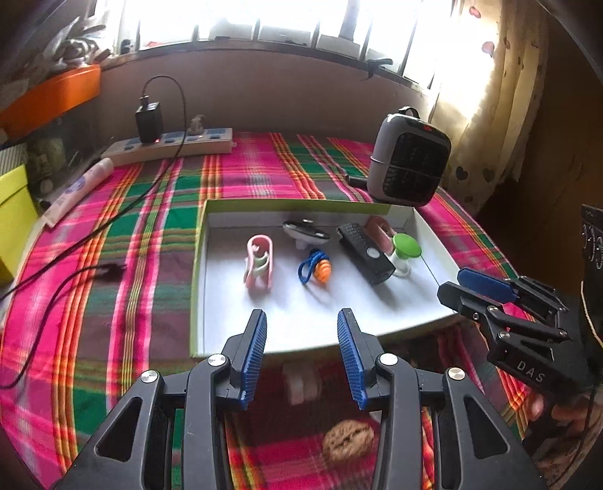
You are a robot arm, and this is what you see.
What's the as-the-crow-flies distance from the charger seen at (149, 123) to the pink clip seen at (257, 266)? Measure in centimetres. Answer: 32.9cm.
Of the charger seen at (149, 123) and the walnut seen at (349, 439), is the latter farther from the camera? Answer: No.
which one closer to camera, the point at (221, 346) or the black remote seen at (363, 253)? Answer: The point at (221, 346).
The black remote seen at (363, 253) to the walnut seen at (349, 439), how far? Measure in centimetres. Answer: 15.3cm.
